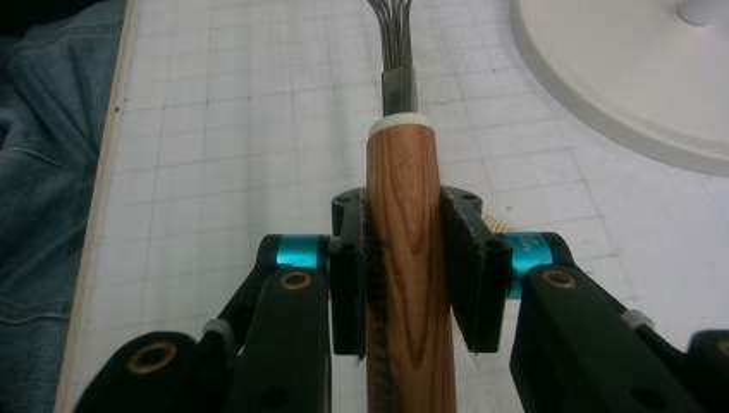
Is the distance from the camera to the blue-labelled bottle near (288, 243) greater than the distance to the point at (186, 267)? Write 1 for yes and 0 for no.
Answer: blue-labelled bottle not visible
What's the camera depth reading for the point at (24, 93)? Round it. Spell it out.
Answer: thirty centimetres
